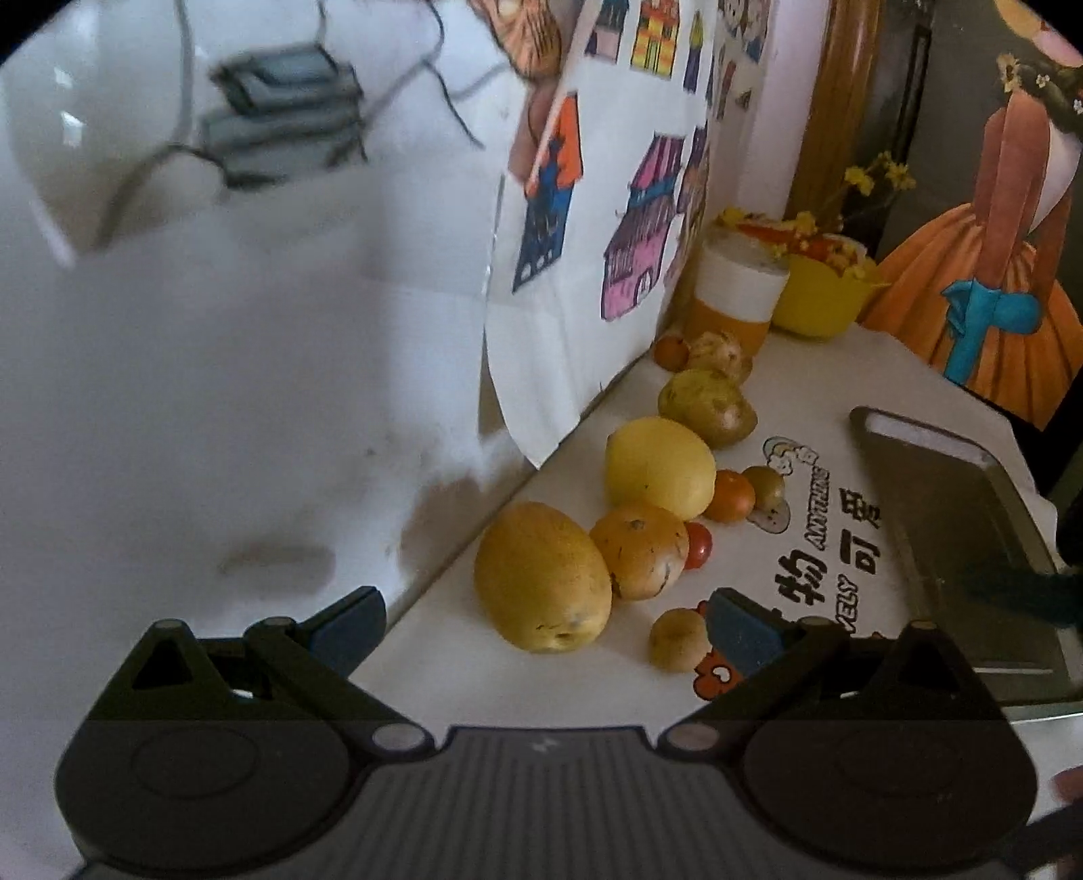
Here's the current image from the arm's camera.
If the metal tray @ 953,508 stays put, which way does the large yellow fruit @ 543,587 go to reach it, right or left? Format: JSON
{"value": "right"}
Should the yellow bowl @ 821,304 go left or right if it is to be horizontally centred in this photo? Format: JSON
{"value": "left"}
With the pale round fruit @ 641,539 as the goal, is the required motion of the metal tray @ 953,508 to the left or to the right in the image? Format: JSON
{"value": "left"}
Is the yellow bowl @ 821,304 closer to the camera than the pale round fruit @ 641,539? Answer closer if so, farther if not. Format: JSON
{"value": "farther"}
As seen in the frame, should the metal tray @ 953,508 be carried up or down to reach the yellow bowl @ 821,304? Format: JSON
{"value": "up"}
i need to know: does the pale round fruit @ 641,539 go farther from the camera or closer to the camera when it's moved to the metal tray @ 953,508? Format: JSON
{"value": "farther"}
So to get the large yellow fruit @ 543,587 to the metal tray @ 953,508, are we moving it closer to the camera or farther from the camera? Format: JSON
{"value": "farther"}
